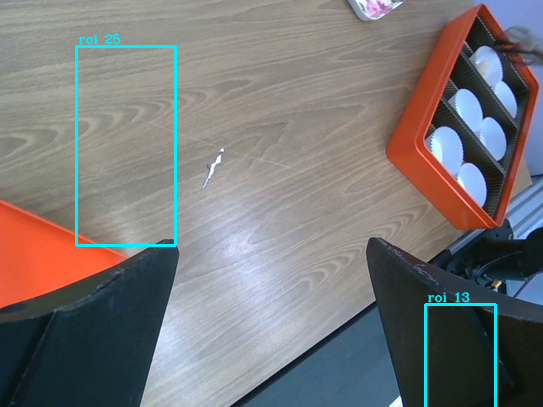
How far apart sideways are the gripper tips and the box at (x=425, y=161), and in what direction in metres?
Approximately 0.202 m right.
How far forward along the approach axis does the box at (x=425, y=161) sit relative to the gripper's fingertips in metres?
Approximately 0.240 m.
